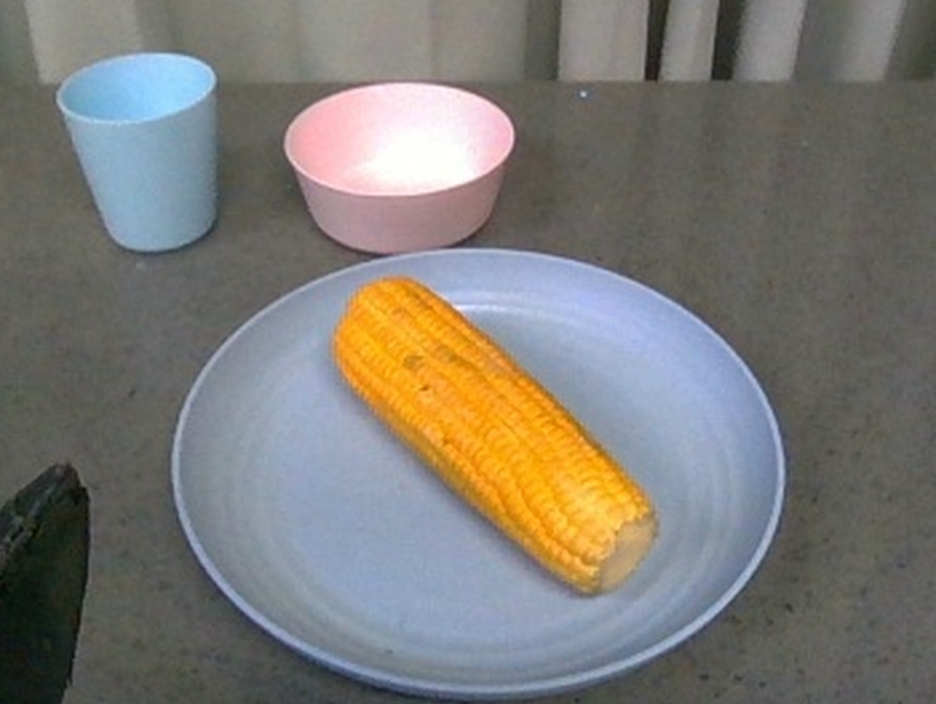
Vertical direction in the photo, the plate at column 319, row 525 to the corn: up.
Horizontal centring requires the plate at column 319, row 525 to move toward the right.
